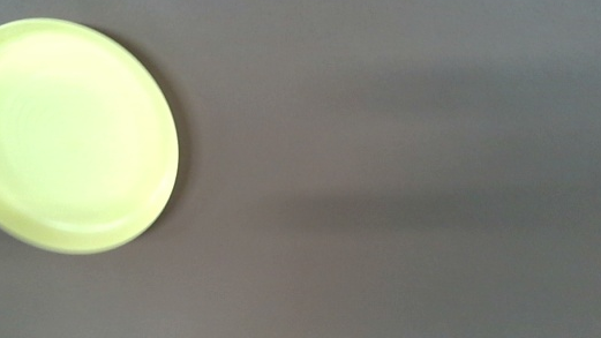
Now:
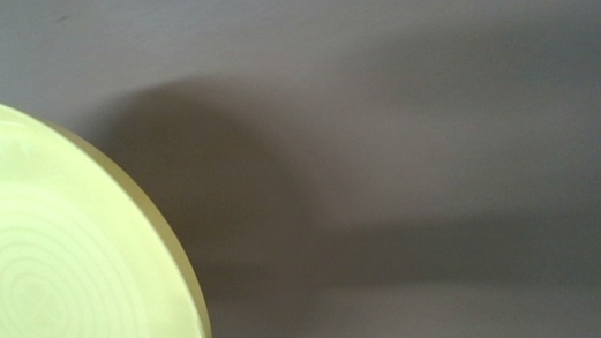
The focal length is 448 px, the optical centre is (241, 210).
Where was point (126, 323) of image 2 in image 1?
out of view
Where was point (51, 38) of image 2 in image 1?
out of view
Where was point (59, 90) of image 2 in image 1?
out of view
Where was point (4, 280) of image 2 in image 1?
out of view
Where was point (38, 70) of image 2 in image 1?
out of view
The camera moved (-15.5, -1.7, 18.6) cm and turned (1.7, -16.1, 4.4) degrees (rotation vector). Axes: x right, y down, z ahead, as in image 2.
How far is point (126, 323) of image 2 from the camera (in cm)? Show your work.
Match in image 1: out of view, so can't triangulate
Estimated depth ~ 18.2 cm
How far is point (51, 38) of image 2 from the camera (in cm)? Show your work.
Match in image 1: out of view, so can't triangulate
Estimated depth ~ 23.9 cm
